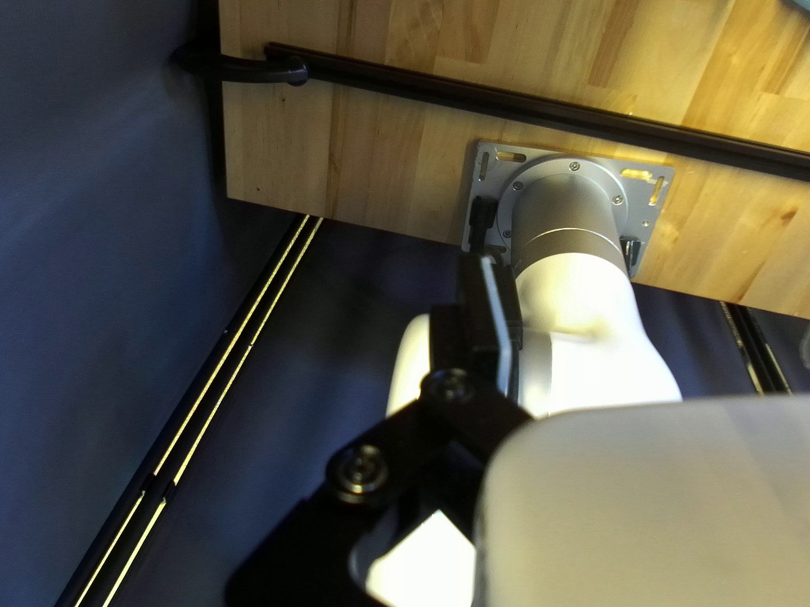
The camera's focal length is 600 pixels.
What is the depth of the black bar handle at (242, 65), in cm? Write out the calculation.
Physical span: about 12.0 cm
Opposite edges: (171, 56), (308, 75)
Span in pixels = sqrt((308 - 171)^2 + (75 - 56)^2) = 138 px
Distance = focal length * physical span / span in pixels = 600 * 12.0 / 138 = 52.2 cm
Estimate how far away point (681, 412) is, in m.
0.078
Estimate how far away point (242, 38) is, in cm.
53.7
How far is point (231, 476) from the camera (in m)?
0.682
